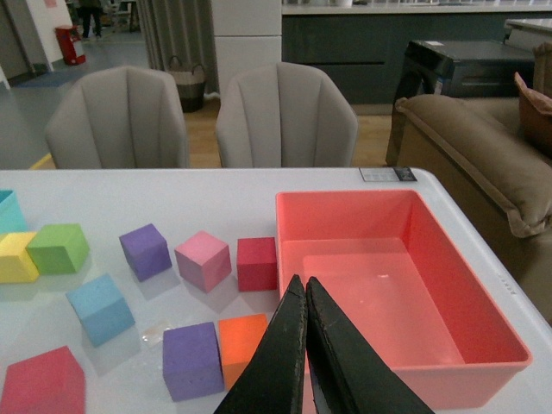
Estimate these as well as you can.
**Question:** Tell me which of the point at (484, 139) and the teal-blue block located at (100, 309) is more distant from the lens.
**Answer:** the point at (484, 139)

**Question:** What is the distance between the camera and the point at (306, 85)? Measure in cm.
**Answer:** 108.1 cm

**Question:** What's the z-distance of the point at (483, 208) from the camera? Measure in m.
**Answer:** 1.090 m

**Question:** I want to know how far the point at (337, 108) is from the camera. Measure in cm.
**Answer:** 107.3 cm

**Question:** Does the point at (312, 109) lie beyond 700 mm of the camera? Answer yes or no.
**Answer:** yes

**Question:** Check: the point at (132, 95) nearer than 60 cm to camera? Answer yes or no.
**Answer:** no

